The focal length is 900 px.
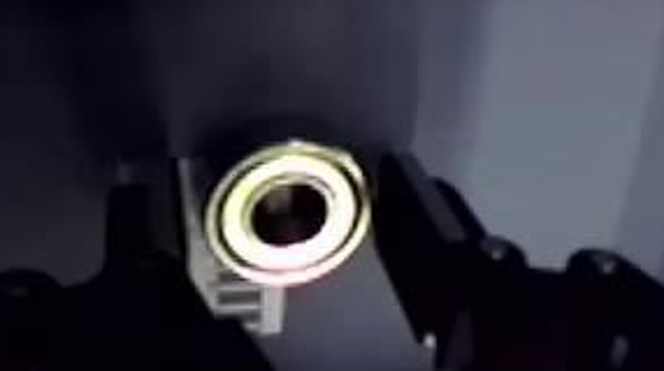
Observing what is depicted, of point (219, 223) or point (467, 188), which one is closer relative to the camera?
point (219, 223)

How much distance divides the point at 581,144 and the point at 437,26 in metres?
0.05

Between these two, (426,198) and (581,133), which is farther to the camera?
(581,133)

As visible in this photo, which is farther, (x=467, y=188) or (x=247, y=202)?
(x=467, y=188)

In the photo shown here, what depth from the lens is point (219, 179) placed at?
6.81 inches

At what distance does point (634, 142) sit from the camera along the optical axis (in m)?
0.20

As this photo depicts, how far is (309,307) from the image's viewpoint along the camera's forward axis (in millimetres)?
208

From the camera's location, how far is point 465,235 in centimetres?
15.2

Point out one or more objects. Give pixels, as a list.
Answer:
- small silver ring-shaped metal bearing (296, 214)

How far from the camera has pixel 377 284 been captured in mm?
210

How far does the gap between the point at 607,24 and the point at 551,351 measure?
9.5 cm

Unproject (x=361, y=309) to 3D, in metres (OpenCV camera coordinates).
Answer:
(0.007, 0.030, 0.213)

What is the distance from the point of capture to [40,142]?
0.558 ft

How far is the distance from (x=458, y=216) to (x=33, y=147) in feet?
0.28

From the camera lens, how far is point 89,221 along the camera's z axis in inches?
7.19

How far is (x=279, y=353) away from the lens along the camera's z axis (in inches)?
8.43

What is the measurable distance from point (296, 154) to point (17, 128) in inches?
2.17

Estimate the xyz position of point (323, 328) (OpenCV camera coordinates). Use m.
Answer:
(-0.001, 0.034, 0.213)
